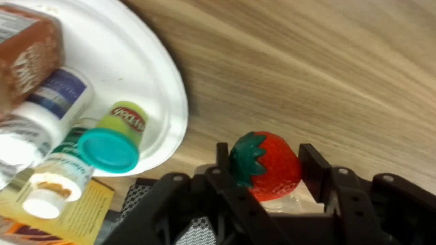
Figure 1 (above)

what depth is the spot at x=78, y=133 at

244 mm.

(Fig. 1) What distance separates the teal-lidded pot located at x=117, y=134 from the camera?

205 mm.

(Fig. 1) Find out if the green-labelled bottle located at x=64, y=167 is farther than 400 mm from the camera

No.

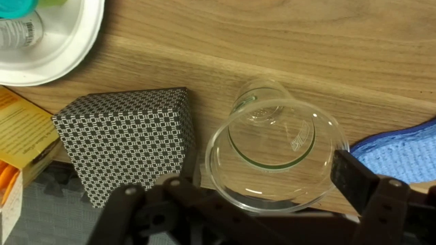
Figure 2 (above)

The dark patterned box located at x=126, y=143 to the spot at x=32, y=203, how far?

303 mm.

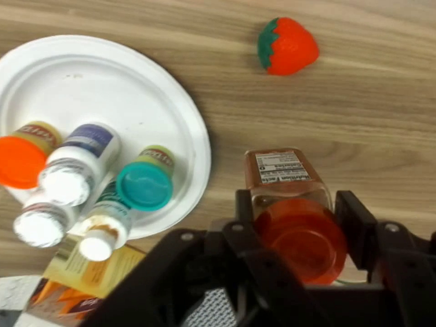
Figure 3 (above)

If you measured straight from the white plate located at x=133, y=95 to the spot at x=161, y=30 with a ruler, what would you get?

66 mm.

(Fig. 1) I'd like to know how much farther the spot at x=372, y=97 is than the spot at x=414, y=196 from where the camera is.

128 mm.

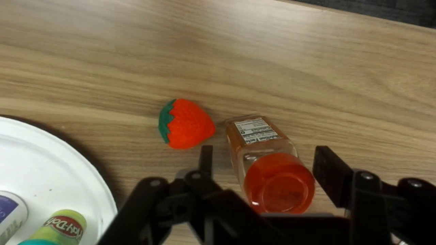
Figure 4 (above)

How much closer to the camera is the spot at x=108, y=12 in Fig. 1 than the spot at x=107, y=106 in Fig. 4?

59 mm.

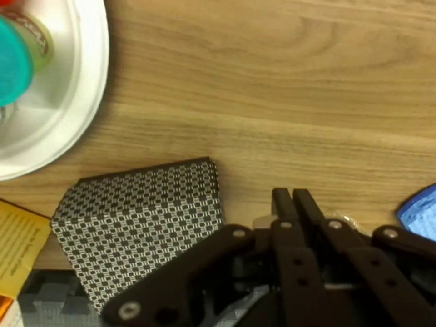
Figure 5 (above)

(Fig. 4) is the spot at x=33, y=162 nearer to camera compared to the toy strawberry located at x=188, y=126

No.

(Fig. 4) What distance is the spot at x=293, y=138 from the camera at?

266 mm.

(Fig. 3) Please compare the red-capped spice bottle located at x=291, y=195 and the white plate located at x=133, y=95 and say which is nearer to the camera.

The red-capped spice bottle.

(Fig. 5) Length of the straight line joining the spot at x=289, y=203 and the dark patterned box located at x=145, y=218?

115 mm.

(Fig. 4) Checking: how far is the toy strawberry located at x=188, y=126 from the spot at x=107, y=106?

86 mm.

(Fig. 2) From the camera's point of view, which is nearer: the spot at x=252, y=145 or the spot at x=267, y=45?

The spot at x=267, y=45.

